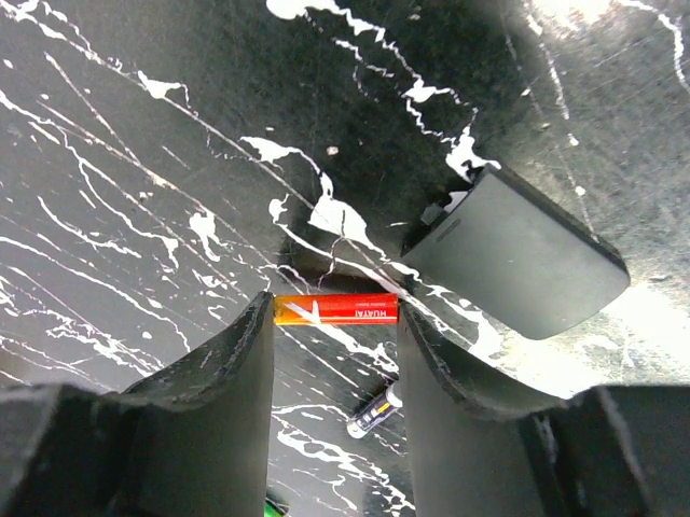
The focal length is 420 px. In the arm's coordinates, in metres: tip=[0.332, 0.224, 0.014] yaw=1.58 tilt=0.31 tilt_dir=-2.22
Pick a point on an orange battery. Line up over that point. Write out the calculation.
Orange battery: at (329, 309)
Where the gripper would land: (344, 318)
Offset right in the image: about -0.003 m
Offset up in the image: about 0.010 m
Image right, in the arm's axes = (cos(yaw), sin(yaw)) = (cos(1.58), sin(1.58)) = (-0.009, 1.000)
Image up, in the arm's axes = (-sin(yaw), cos(yaw)) = (-1.000, -0.009)
Move = offset right * image right + offset up * image up = -0.003 * (-0.009, 1.000) + 0.010 * (-1.000, -0.009) = (-0.010, -0.003) m
Target = tip + move = (0.332, 0.224) + (-0.010, -0.003) = (0.322, 0.221) m
Distance to move = sqrt((-0.010)^2 + (-0.003)^2) = 0.010 m
Lined up before the move (within 0.02 m)? 0.010 < 0.02, so yes
